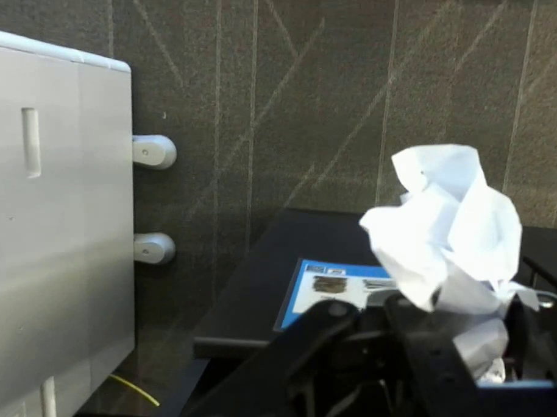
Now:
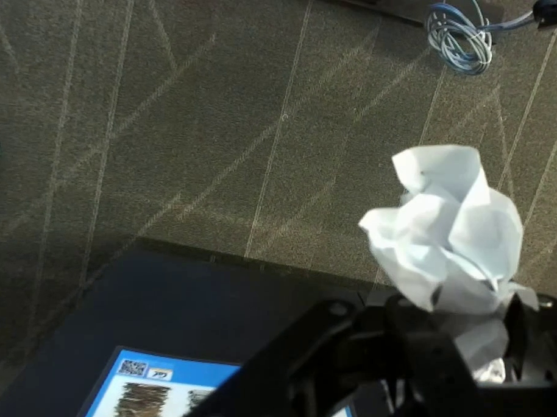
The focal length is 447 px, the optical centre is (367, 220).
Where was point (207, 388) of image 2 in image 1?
[376, 279]
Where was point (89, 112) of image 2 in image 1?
[235, 107]
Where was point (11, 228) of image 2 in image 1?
[191, 214]
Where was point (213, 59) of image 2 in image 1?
[325, 41]
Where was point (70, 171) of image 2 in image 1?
[227, 159]
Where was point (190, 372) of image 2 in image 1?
[358, 271]
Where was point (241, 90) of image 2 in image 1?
[352, 63]
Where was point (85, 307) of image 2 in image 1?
[265, 242]
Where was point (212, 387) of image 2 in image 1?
[379, 279]
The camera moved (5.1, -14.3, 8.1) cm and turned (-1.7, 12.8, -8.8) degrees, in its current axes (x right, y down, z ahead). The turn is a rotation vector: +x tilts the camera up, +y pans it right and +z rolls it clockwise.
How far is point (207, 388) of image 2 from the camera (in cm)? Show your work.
In image 1: (376, 279)
Lens distortion: small
Corrected for the turn = (376, 279) rotated by (1.7, -12.8, 8.8) degrees = (267, 260)
Disparity in y = 260 - 388 = -128 px
Pixels from centre = 260 - 220 = 40 px
Depth = (focal length * move down - pixels from centre * move ahead) / disparity = (447 * (-14.3) - 40 * 8.1) / (-128) = (-6392.1 - 324) / (-128) = -6716.1 / (-128) = 52.5 cm
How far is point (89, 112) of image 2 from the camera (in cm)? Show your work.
In image 1: (235, 107)
Lens distortion: small
Corrected for the turn = (235, 107) rotated by (1.7, -12.8, 8.8) degrees = (138, 52)
Disparity in y = 52 - 112 = -60 px
Pixels from centre = 52 - 220 = -168 px
Depth = (focal length * move down - pixels from centre * move ahead) / disparity = (447 * (-14.3) - (-168) * 8.1) / (-60) = (-6392.1 - (-1360.8)) / (-60) = -5031.3 / (-60) = 83.9 cm
